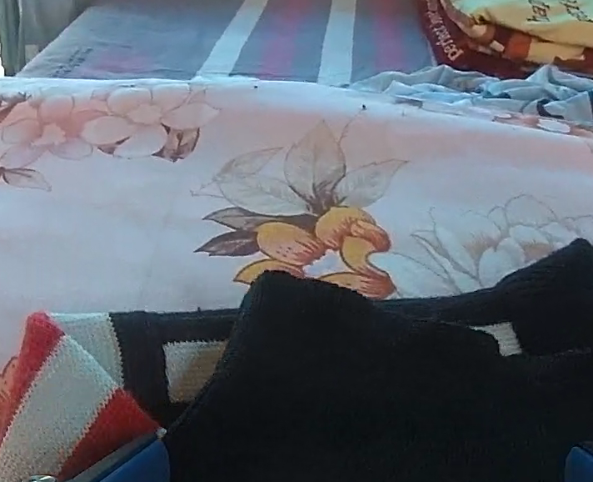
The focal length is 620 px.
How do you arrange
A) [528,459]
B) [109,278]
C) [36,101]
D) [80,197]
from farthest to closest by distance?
[36,101], [80,197], [109,278], [528,459]

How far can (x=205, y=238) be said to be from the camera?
228 millimetres

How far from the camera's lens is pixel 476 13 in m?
1.00

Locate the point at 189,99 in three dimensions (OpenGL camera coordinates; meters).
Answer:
(-0.052, 0.068, -0.293)

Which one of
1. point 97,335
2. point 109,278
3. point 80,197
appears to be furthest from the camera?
point 80,197

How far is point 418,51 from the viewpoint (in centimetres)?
113.1

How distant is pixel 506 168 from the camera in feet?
0.87

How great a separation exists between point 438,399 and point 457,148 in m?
0.15

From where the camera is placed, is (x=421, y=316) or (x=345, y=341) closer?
(x=345, y=341)

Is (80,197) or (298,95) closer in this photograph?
(80,197)

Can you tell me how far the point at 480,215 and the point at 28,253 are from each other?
0.18 metres

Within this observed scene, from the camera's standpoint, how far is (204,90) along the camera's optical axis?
11.68 inches

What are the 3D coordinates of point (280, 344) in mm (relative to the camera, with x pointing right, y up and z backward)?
(-4, -27, -160)

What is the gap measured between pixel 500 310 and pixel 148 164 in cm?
15.8

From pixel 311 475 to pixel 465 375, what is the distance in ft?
0.16

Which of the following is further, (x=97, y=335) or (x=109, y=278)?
(x=109, y=278)

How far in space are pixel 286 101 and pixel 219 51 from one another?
2.828 feet

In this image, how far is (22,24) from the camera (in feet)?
4.94

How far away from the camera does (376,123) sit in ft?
0.94

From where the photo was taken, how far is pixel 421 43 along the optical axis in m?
1.17

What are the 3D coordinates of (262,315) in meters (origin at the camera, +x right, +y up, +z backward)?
(-0.009, -0.020, -0.166)

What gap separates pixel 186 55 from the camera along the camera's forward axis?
108.7 centimetres

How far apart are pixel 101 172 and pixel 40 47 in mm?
1505
